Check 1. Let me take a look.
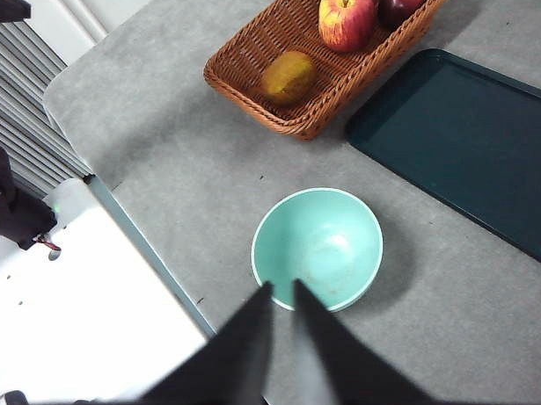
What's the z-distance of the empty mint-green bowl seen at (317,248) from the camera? The empty mint-green bowl seen at (317,248) sits about 16.1 inches away.
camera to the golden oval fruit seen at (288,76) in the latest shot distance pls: 18.4 inches.
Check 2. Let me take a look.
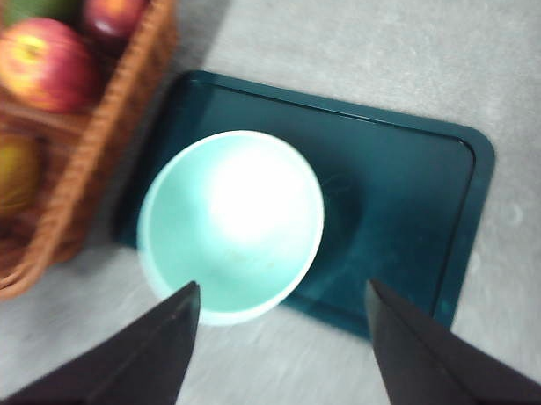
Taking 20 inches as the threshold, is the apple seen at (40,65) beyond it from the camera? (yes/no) no
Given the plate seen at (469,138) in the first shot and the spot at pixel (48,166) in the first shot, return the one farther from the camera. The spot at pixel (48,166) in the first shot lies farther out.
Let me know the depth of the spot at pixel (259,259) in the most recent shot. The depth is 11.6 inches.
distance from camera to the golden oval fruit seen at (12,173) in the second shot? That's 12.4 inches.
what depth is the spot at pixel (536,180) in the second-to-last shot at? It's 14.5 inches away.
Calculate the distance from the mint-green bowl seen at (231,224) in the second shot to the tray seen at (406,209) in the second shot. It comes to 5.1 inches.
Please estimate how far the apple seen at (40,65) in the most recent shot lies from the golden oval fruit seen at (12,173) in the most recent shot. Just about 3.4 inches.
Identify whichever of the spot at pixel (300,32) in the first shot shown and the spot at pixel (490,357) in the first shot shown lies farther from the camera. It would be the spot at pixel (300,32) in the first shot shown.
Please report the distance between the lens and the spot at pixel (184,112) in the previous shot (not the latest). Looks like 22.8 inches.
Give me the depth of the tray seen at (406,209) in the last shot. Approximately 11.0 inches.
